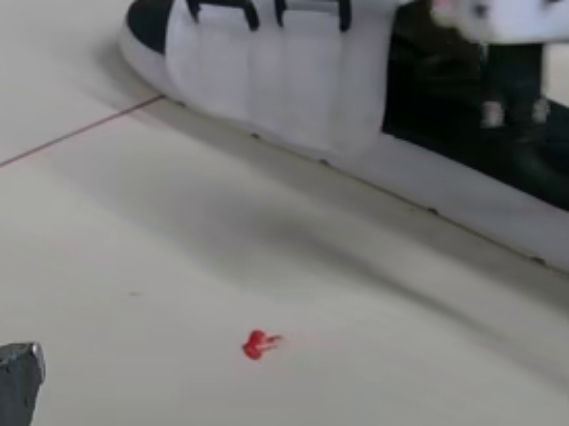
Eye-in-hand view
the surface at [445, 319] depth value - 26 centimetres
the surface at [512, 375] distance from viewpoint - 24 centimetres
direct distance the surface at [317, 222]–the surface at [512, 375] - 9 centimetres
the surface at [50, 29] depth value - 42 centimetres
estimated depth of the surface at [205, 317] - 25 centimetres
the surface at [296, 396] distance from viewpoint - 22 centimetres
